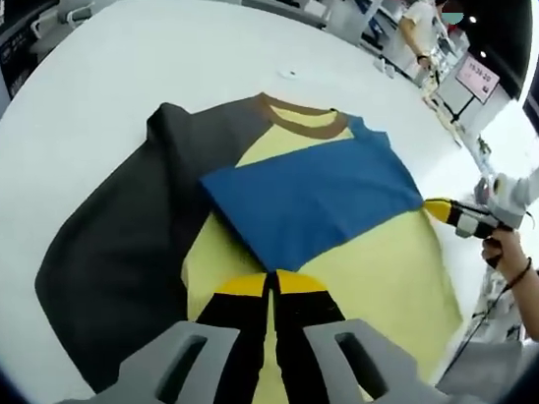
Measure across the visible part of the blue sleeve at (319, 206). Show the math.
Actual size ≈ 9.9 cm
Edge pixels: (291, 152), (339, 245)
Size in the image = √((339 - 291)² + (245 - 152)²) = 105 px
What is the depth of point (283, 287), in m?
0.090
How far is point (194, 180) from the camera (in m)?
0.151
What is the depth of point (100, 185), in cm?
12.1
